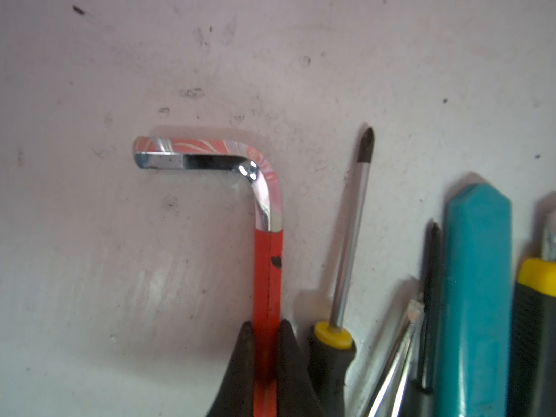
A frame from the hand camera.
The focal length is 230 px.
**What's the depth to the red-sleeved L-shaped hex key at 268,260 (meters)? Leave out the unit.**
0.086

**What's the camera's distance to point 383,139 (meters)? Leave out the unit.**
0.094

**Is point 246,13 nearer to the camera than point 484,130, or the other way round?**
point 246,13

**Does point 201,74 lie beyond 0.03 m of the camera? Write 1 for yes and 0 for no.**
1

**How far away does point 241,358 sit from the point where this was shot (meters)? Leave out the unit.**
0.073

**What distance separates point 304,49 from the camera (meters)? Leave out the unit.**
0.085

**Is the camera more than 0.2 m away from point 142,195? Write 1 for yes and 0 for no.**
0

